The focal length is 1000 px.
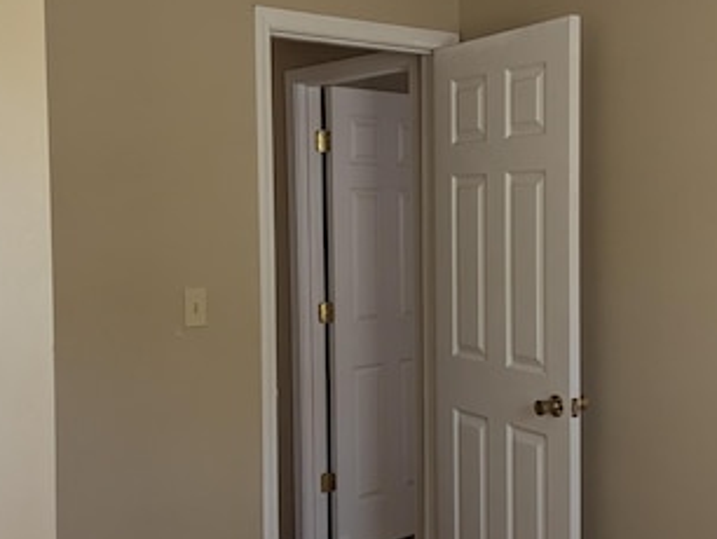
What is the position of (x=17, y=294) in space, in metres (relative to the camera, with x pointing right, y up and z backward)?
(-0.64, -0.05, -1.89)

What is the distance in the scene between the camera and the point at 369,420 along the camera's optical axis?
14.8ft

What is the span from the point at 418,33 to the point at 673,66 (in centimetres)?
94

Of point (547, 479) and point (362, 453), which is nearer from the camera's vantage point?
point (547, 479)

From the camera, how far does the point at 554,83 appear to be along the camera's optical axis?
2952mm

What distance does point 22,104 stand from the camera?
1.88 metres

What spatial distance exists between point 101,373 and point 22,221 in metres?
0.98

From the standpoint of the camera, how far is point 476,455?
3347 millimetres

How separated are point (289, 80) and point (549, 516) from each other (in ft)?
7.12

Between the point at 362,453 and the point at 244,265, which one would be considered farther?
the point at 362,453

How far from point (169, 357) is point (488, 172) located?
3.81 feet

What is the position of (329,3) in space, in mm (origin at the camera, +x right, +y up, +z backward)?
(-93, 859, -3235)

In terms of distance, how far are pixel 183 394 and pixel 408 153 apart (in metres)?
2.01

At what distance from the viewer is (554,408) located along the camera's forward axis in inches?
117

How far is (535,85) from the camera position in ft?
9.95

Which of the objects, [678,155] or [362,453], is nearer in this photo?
[678,155]

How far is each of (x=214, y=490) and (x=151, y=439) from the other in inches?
10.7

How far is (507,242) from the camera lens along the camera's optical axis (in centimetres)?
316

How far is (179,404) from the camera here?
116 inches

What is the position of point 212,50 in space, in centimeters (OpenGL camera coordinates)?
(-43, 65, -297)

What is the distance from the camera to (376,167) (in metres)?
4.47
